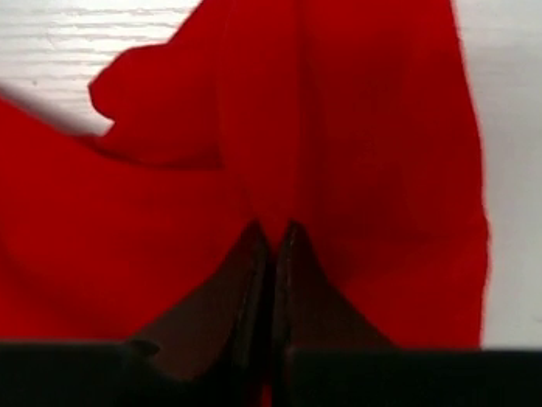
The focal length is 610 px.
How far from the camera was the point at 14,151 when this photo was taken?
178mm

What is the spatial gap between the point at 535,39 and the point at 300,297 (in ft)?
0.405

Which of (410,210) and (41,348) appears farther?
(410,210)

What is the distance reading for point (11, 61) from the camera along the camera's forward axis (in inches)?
7.13

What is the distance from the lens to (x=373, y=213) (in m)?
0.175

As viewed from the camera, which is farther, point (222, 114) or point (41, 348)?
point (222, 114)

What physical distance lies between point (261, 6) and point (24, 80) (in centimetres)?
7.4

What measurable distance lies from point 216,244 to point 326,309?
89 millimetres

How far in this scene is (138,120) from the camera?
17.5 centimetres

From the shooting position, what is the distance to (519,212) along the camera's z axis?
0.184 m

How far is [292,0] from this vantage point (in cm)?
16.7

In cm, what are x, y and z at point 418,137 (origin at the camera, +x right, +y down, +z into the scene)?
(4.2, -1.9, 17.2)

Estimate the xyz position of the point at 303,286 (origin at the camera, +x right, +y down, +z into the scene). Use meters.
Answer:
(0.006, 0.014, 0.102)

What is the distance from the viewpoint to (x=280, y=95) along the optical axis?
0.169m

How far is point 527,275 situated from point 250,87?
10.4cm

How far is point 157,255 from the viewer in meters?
0.179

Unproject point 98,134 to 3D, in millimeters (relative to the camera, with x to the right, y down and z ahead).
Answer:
(-51, -21, 184)

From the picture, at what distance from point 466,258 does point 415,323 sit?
0.080 feet

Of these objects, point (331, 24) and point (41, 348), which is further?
point (331, 24)

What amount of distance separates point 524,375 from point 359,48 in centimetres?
14.8

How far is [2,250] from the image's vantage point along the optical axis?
0.600 feet
